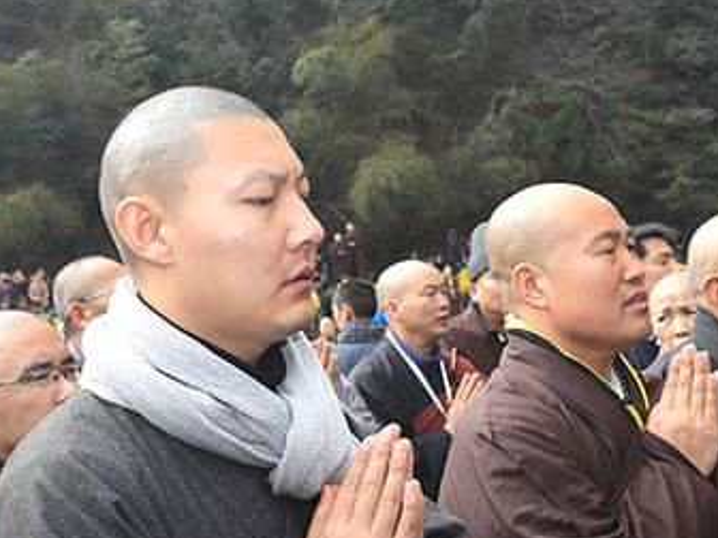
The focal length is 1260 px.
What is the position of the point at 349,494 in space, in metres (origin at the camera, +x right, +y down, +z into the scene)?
(-0.01, 0.30, 1.66)

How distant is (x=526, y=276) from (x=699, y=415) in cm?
47

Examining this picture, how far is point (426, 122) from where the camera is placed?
31820mm

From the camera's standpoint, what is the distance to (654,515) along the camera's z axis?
7.77 ft

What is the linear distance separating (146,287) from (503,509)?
93cm

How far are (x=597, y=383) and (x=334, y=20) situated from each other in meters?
31.1

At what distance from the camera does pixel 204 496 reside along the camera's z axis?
5.46 feet

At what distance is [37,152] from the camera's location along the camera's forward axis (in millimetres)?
32883

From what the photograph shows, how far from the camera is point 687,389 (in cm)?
256

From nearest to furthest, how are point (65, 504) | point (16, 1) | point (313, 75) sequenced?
point (65, 504)
point (313, 75)
point (16, 1)

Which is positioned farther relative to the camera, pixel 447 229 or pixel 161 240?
pixel 447 229

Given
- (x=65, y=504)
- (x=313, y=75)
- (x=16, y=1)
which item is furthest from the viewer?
(x=16, y=1)

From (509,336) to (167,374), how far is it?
1246 millimetres

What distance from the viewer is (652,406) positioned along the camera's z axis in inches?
111

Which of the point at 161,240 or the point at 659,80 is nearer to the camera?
the point at 161,240

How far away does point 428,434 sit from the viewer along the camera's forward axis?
4.89 m

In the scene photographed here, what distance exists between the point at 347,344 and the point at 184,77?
90.3ft

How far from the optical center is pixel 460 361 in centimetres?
531

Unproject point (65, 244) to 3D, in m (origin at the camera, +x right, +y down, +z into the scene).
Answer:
(-7.41, -0.62, 32.43)

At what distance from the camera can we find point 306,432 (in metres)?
1.68

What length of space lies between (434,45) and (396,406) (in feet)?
88.7

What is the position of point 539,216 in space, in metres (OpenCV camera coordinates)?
(0.39, -0.11, 2.72)

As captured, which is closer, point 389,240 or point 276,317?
point 276,317
